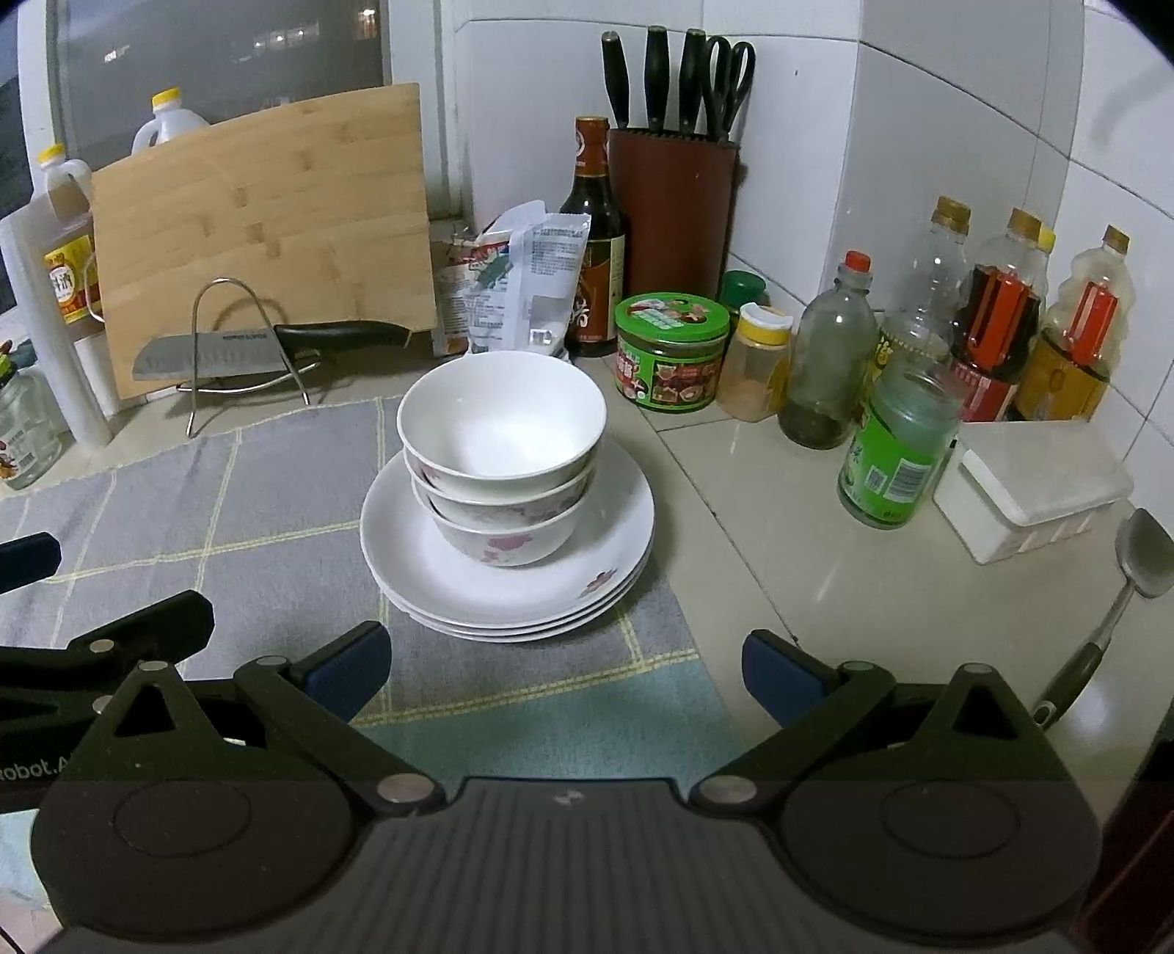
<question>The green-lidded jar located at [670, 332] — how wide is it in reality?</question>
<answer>about 3.7 inches</answer>
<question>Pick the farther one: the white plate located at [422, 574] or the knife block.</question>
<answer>the knife block</answer>
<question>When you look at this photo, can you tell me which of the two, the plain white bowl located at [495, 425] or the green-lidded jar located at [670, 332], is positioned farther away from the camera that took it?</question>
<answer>the green-lidded jar</answer>
